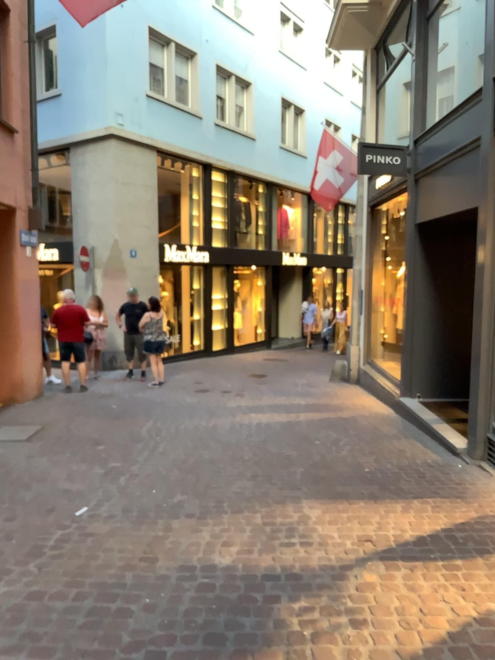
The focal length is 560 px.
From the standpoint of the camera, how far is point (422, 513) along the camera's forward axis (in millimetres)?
3668

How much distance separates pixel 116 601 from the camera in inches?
101

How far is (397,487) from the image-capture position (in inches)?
166

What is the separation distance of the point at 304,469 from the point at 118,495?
158cm

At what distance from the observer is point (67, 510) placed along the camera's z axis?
373 cm

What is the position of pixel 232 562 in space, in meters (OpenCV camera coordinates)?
(-0.08, 1.27, 2.97)

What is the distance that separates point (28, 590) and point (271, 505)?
1718 mm

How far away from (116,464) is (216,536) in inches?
72.0

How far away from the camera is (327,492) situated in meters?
4.13

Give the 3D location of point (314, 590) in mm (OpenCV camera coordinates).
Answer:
(323, 1268, 2643)

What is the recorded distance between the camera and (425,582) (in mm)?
2709

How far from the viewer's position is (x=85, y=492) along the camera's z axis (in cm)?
411

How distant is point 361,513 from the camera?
3676 mm

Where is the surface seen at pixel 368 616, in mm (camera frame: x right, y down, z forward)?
(528, 1267, 2410)

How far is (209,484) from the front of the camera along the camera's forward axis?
436 centimetres
